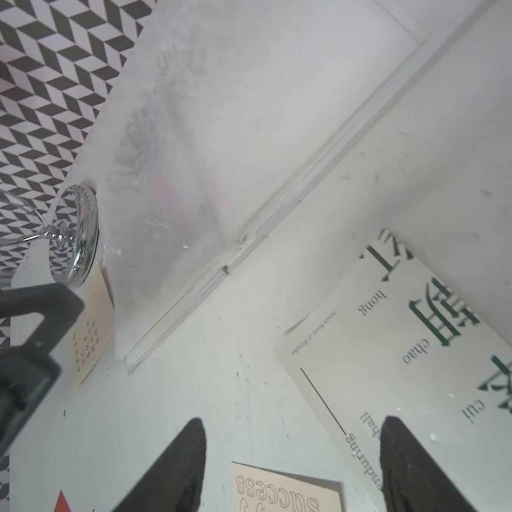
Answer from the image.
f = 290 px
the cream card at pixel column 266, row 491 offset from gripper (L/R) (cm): left 0.5
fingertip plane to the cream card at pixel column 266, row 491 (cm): 4.4
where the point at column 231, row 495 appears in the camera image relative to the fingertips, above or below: below
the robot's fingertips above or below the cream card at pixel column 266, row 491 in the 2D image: above
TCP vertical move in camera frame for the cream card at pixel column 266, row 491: down
